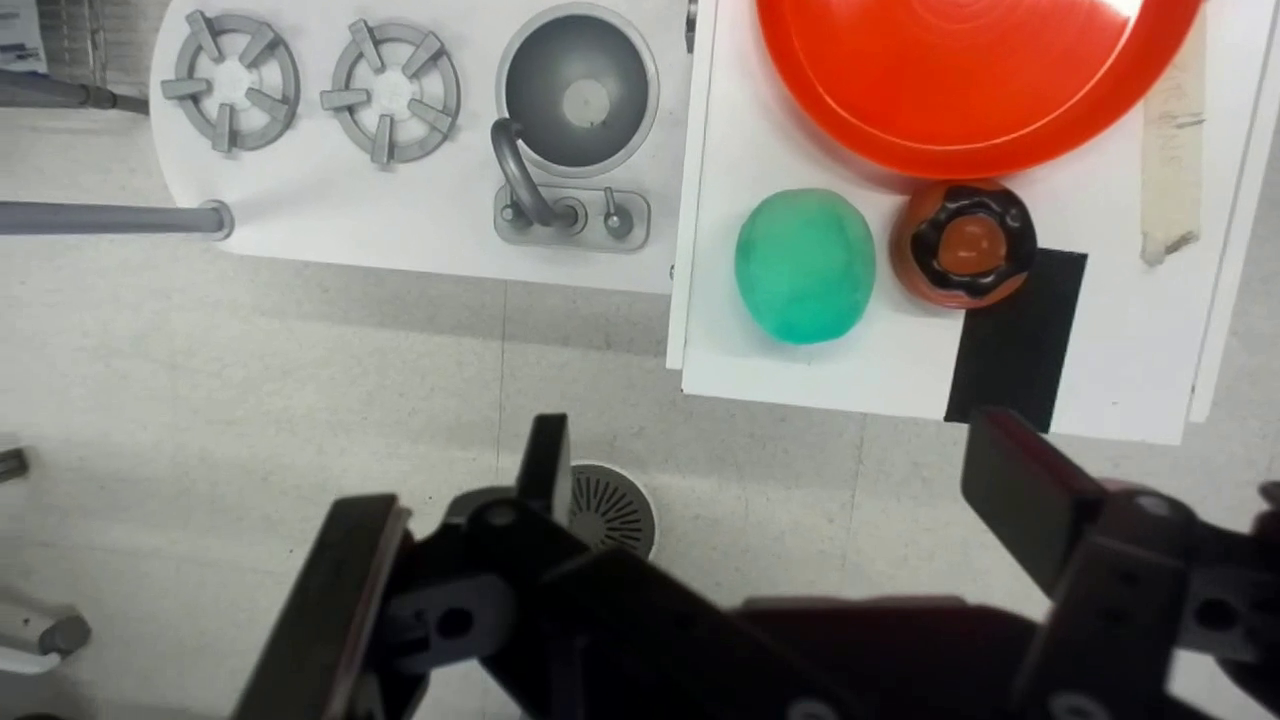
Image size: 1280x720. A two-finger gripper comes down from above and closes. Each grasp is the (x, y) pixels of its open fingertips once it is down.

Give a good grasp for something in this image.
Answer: [[757, 350], [846, 172]]

